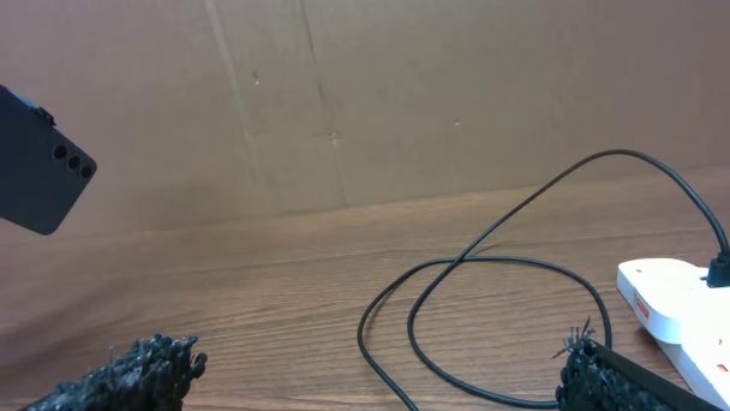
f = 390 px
Input: how far in front of the tool tip is the white power strip, along the approach
Output: The white power strip: 13.6 centimeters.
Input: left or right for the white power strip
Output: Hmm, right.
